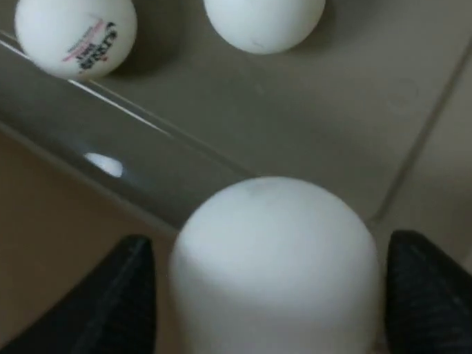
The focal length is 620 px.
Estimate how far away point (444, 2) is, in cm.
21.4
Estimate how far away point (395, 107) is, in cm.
21.4
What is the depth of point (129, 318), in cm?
9.8
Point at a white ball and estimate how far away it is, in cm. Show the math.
Position in the image: (75, 10)
Edge pixels: (15, 22), (136, 22)
Apparent size = 136 - 15 = 121 px
Physical size ≈ 4.1 cm
Distance from the camera = focal length × physical size / apparent size = 620 × 4.1 / 121 = 21.0 cm
